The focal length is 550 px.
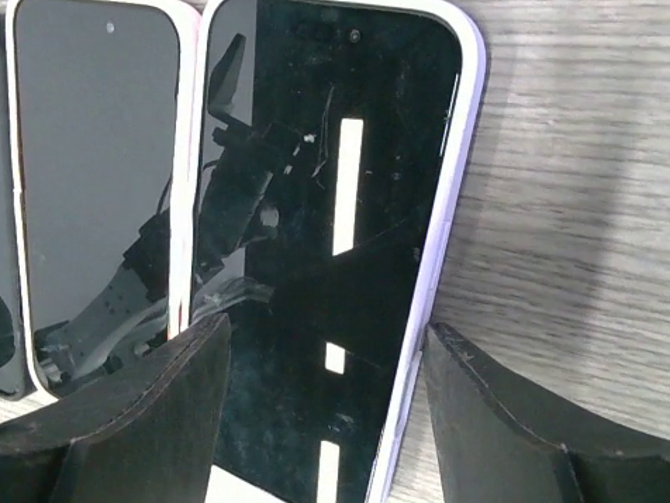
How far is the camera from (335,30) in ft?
0.443

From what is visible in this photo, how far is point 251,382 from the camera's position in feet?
0.559

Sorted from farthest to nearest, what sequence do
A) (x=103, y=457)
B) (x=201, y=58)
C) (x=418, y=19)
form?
(x=201, y=58), (x=418, y=19), (x=103, y=457)

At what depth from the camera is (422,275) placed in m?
0.139

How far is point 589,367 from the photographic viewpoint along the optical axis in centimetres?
13.5

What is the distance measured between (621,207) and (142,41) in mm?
136

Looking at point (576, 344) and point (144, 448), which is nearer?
point (144, 448)

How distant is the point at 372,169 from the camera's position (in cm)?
13.8

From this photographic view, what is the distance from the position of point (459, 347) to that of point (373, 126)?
0.057 m

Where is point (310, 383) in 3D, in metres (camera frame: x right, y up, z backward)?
(-0.007, -0.039, -0.161)

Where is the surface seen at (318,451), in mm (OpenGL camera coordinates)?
(-5, -61, -166)

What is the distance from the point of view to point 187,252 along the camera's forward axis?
170 mm

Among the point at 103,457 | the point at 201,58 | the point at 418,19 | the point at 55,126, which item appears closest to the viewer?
the point at 103,457

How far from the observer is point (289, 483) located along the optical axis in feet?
0.570

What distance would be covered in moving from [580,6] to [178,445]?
0.122 meters

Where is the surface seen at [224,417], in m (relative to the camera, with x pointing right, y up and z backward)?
(-0.036, -0.054, -0.178)

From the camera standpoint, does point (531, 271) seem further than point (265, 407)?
No

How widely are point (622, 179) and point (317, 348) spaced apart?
0.089 meters

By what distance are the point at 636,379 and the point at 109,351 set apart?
0.167 m

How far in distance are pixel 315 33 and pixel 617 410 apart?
4.69 inches

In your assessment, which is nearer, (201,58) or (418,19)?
(418,19)

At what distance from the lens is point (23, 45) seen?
18.1 centimetres

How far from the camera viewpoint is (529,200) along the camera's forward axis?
0.132 meters
